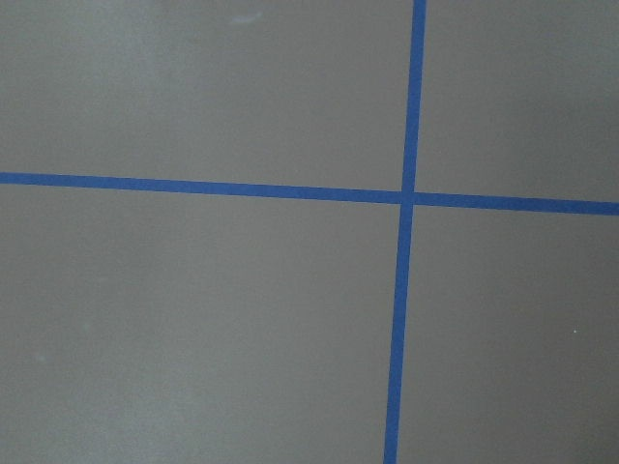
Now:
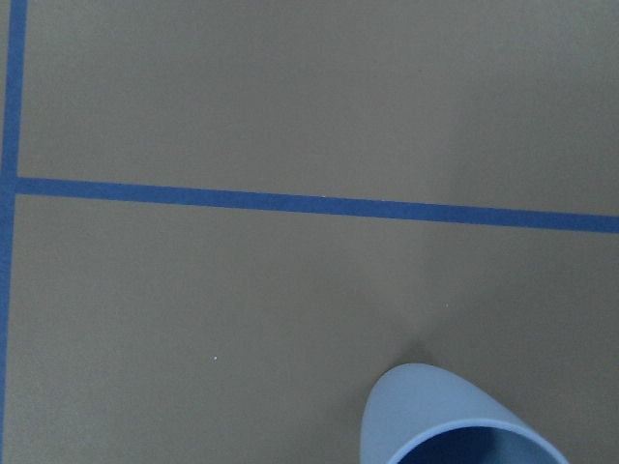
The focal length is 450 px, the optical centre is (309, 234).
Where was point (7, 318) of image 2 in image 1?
[401, 300]
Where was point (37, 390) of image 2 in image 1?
[423, 355]
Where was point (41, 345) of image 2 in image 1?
[427, 321]
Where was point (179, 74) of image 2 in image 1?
[539, 114]
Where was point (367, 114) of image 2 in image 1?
out of view
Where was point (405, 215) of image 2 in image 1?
out of view
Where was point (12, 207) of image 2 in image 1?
[406, 215]
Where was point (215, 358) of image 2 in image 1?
[567, 332]
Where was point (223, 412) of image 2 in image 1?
[574, 375]
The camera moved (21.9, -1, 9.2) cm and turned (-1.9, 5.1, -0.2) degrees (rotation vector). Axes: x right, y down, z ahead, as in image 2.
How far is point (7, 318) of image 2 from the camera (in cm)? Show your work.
Match in image 1: (401, 300)
Lens distortion: small
Without the rotation = (401, 300) rotated by (1.9, -5.1, 0.2) degrees = (359, 284)
Disparity in x = 359 - 7 = 352 px
Pixels from centre = 359 - 309 = 50 px
Depth = (focal length * move right - pixels from centre * move ahead) / disparity = (450 * 21.9 - 50 * 9.2) / 352 = (9855 - 460) / 352 = 9395 / 352 = 26.7 cm
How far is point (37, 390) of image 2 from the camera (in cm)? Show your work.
Match in image 1: (423, 355)
Lens distortion: small
Without the rotation = (423, 355) rotated by (1.9, -5.1, 0.2) degrees = (380, 337)
Disparity in x = 380 - 37 = 343 px
Pixels from centre = 380 - 309 = 71 px
Depth = (focal length * move right - pixels from centre * move ahead) / disparity = (450 * 21.9 - 71 * 9.2) / 343 = (9855 - 653.2) / 343 = 9201.8 / 343 = 26.8 cm
